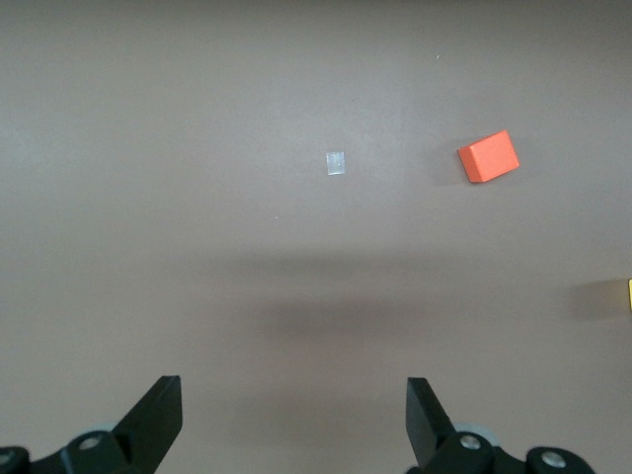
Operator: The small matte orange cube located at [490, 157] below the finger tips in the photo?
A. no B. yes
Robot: A. no
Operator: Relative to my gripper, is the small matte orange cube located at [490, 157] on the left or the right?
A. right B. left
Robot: A. right
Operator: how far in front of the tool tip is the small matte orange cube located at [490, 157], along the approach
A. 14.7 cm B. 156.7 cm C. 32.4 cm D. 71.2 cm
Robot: C. 32.4 cm
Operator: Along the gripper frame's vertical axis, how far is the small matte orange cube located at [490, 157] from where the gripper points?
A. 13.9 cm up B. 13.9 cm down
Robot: A. 13.9 cm up
